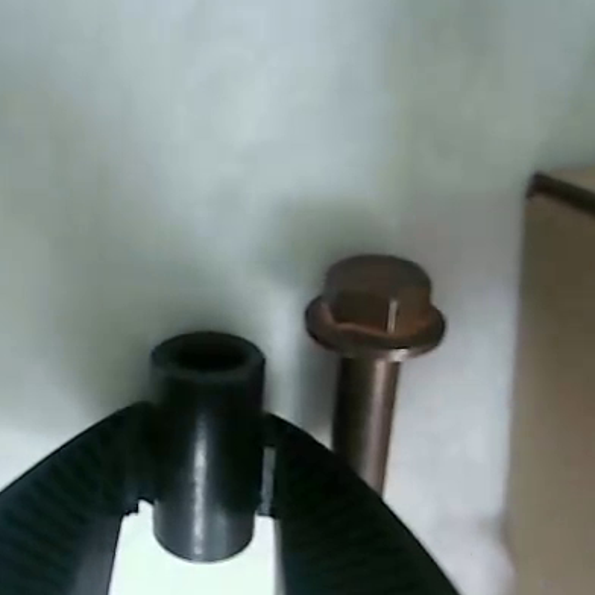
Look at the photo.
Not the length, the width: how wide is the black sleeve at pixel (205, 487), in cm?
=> 1.8 cm.
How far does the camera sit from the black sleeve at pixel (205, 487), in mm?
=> 123 mm.
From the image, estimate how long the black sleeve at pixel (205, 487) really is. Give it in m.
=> 0.044 m.
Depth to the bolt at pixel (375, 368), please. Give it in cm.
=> 12.3 cm.
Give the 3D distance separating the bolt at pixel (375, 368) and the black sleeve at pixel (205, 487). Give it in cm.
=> 3.7 cm.
